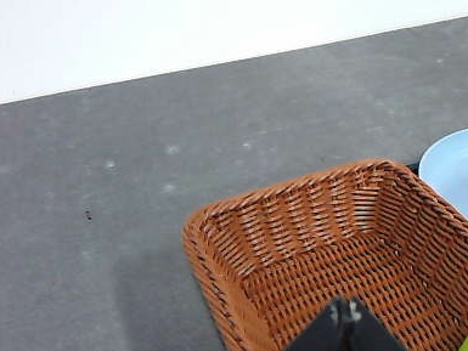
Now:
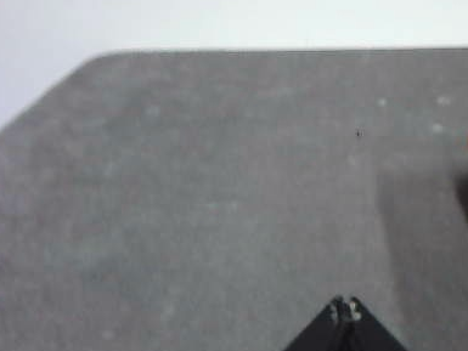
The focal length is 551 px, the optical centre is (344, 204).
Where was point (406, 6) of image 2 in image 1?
[116, 41]
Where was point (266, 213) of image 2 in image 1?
[1, 350]
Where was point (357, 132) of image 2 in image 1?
[88, 214]
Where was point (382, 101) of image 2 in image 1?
[109, 163]
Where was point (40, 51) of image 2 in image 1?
out of view
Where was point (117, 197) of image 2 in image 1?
out of view
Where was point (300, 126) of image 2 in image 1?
[24, 220]
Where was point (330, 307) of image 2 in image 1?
on the gripper
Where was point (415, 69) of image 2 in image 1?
[140, 111]
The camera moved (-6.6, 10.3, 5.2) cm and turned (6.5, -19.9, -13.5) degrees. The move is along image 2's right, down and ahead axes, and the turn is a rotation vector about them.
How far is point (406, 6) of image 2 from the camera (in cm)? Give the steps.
Same point in image 1: (116, 41)
Lens distortion: small
Corrected for the turn = (116, 41) rotated by (-6.5, 19.9, 13.5) degrees = (353, 93)
Shift in y = 93 - 6 = 87 px
Pixels from centre = 93 - 204 = -111 px
Depth = (focal length * move down - pixels from centre * move ahead) / shift = (551 * 10.3 - (-111) * 5.2) / 87 = (5675.3 - (-577.2)) / 87 = 6252.5 / 87 = 71.9 cm
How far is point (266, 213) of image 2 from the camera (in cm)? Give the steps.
Same point in image 1: (1, 350)
Lens distortion: small
Corrected for the turn = (1, 350) rotated by (-6.5, 19.9, 13.5) degrees = (193, 338)
Shift in y = 338 - 213 = 125 px
Pixels from centre = 338 - 204 = 134 px
Depth = (focal length * move down - pixels from centre * move ahead) / shift = (551 * 10.3 - 134 * 5.2) / 125 = (5675.3 - 696.8) / 125 = 4978.5 / 125 = 39.8 cm
